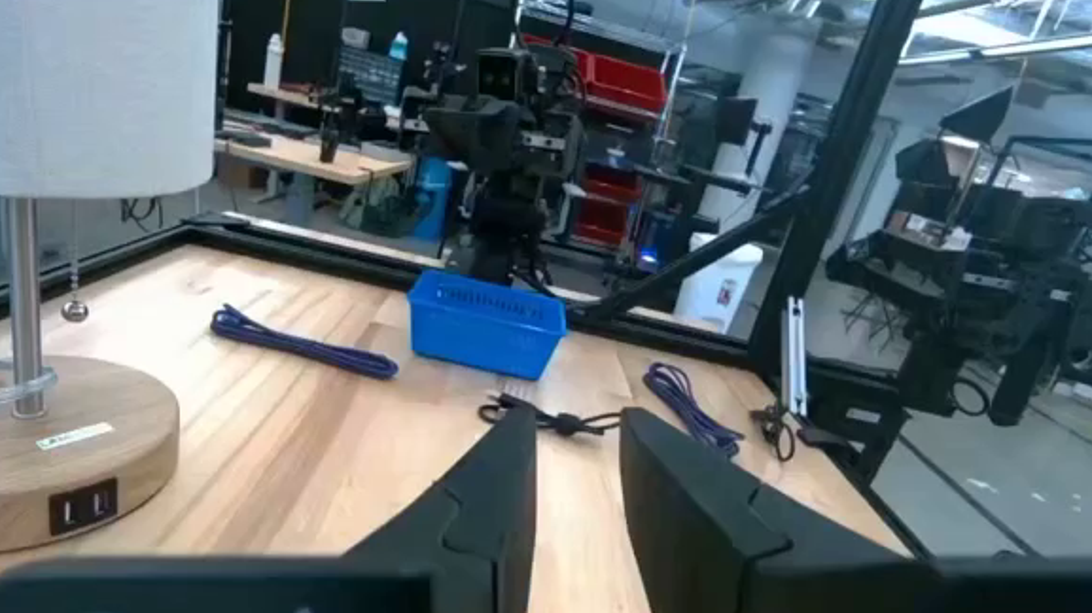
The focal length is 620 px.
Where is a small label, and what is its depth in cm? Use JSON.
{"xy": [97, 430], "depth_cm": 32.3}
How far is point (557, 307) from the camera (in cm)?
64.9
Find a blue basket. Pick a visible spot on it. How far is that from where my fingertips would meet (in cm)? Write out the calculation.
Where the fingertips would meet: at (582, 440), depth: about 11.0 cm
Blue basket: at (485, 326), depth: about 56.6 cm
Ahead = object depth - fingertip depth = 56.6 - 11.0 = 45.6 cm
Right of the fingertips: about -4.7 cm
Down from the fingertips: about -2.5 cm
Total distance = sqrt(ahead^2 + right^2 + down^2) = sqrt(45.6^2 + (-4.7)^2 + (-2.5)^2) = 45.9 cm
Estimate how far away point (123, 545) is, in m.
0.299
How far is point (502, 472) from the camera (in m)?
0.079
